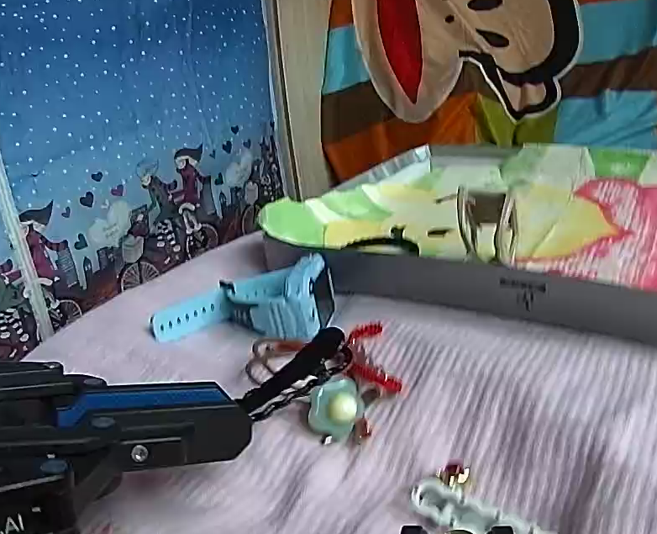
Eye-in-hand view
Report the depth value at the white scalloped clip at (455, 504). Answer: approx. 158 mm
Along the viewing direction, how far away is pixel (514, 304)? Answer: approx. 241 mm
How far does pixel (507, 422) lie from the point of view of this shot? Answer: approx. 182 mm
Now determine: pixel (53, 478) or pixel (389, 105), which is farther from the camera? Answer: pixel (389, 105)
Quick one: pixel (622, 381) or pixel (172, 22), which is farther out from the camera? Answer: pixel (172, 22)
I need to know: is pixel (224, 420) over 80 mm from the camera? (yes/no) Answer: yes
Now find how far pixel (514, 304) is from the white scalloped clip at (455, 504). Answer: approx. 115 mm
